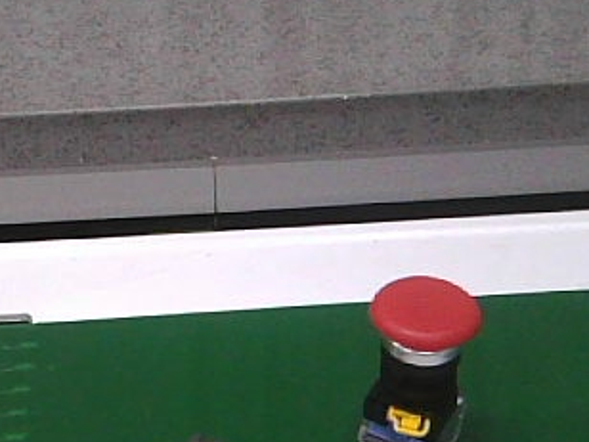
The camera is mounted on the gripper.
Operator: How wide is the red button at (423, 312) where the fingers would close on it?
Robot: 39 mm.
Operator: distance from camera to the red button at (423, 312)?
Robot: 340 mm.
